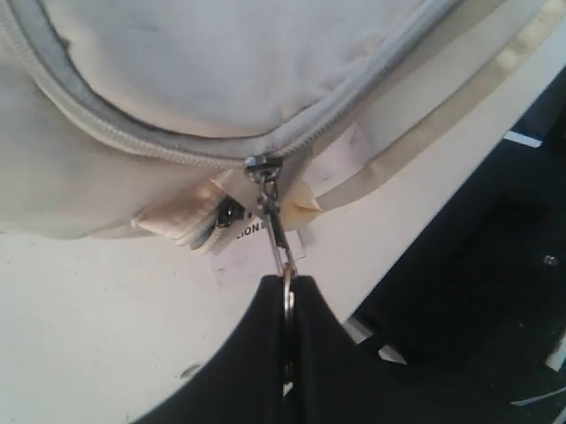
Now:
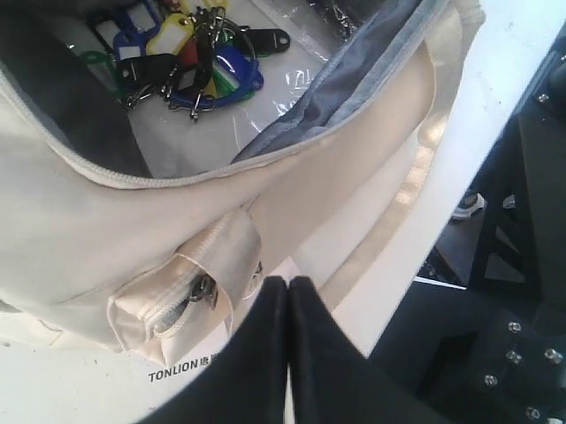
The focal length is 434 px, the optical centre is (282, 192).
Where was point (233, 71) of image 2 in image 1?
out of view
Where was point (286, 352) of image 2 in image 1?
on the gripper
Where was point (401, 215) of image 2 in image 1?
[496, 79]
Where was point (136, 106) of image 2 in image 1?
out of view
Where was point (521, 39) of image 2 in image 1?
out of view
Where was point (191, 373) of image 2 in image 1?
[247, 233]
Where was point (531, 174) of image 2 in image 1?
out of view
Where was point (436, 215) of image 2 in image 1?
[535, 79]
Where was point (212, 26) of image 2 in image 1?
out of view
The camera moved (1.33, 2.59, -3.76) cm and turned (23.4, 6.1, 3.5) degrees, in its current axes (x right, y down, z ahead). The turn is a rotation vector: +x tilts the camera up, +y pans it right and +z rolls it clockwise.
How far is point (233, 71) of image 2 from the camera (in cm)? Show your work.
Same point in image 1: out of view, so can't triangulate
Depth ~ 34.1 cm
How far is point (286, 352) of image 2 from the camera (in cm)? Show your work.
Same point in image 1: it moves with the camera, so can't triangulate
Depth ~ 9.3 cm
